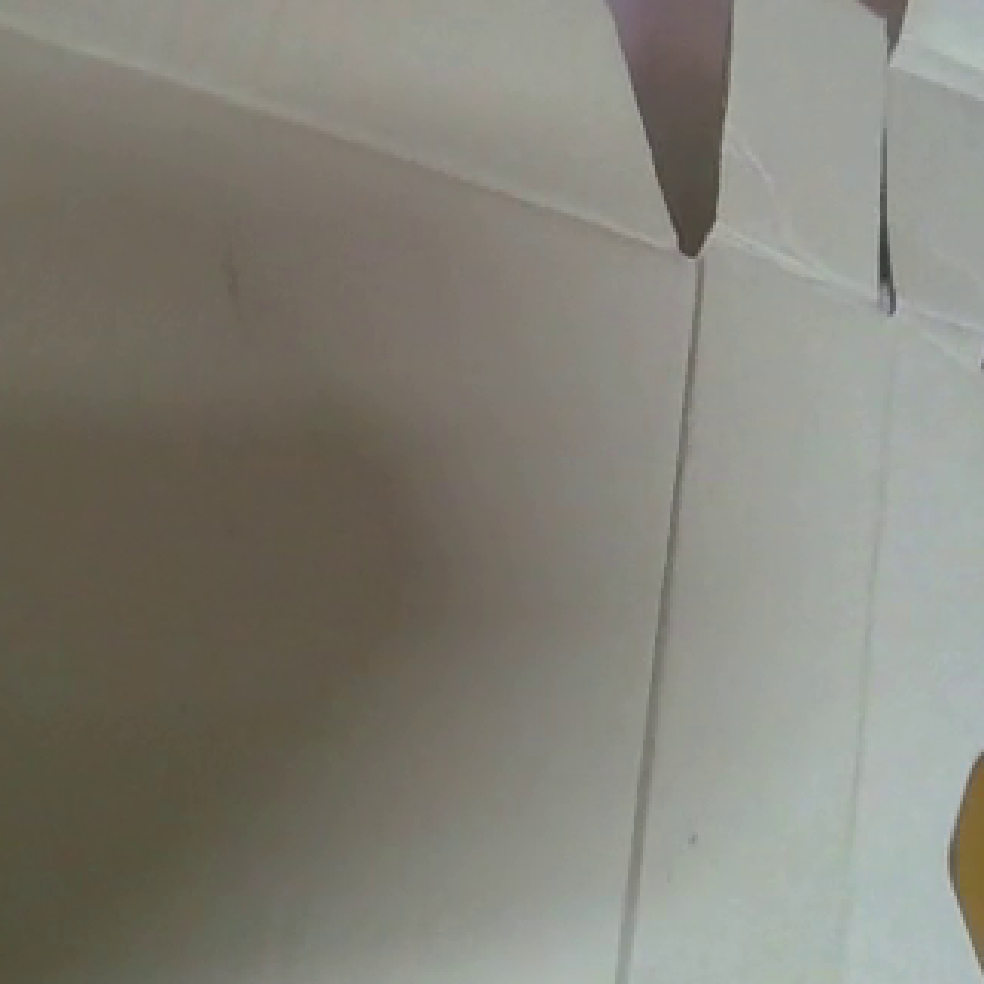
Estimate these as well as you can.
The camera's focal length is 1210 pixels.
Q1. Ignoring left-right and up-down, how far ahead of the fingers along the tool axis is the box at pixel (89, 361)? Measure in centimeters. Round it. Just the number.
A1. 5

